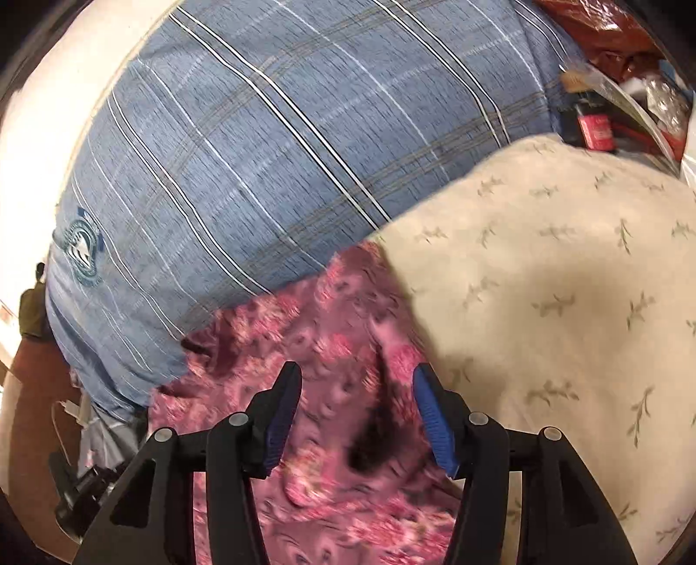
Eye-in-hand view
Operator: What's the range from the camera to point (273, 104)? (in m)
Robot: Around 0.204 m.
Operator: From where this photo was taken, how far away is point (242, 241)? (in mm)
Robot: Roughly 273 mm.
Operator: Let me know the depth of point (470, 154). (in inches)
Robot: It's about 8.4 in away.
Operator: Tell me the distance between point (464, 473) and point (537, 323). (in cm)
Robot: Somewhere around 8.9 cm.
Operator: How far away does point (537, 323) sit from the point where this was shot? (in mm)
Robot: I'd estimate 111 mm.
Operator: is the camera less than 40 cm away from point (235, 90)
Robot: yes
